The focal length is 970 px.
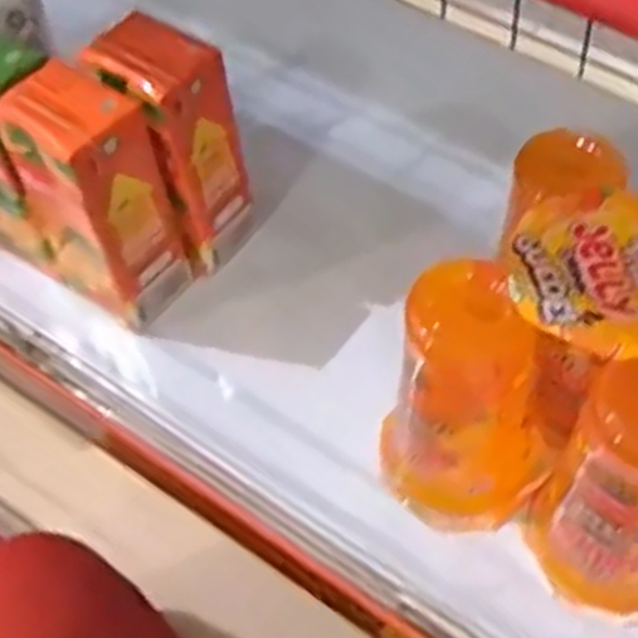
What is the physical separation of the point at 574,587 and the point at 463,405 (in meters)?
0.09

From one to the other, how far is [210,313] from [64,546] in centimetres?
23.6

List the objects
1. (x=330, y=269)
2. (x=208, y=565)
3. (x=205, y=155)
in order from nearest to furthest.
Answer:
(x=205, y=155) → (x=330, y=269) → (x=208, y=565)

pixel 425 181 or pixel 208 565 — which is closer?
pixel 425 181

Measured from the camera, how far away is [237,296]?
1.584ft

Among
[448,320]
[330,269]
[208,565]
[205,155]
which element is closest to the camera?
[448,320]

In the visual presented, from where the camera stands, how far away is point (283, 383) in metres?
0.46

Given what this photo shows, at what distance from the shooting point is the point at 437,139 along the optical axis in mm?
526

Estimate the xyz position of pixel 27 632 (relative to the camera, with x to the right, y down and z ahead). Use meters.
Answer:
(-0.172, 0.185, 0.619)

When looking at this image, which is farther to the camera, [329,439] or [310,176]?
[310,176]

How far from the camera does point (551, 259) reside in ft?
1.11

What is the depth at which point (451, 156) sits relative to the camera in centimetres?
52.5

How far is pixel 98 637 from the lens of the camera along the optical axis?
0.63 meters

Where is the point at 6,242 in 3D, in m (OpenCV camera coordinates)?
(-0.154, -0.039, 0.501)

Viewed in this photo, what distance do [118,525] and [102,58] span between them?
18.00 inches

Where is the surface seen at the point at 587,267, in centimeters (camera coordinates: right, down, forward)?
(9.5, -1.8, 33.6)

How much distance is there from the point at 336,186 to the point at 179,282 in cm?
10.2

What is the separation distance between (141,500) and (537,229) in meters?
0.51

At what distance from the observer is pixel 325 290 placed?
1.571ft

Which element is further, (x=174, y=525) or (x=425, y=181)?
(x=174, y=525)

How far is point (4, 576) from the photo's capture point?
0.62 m

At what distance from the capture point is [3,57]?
1.330 ft
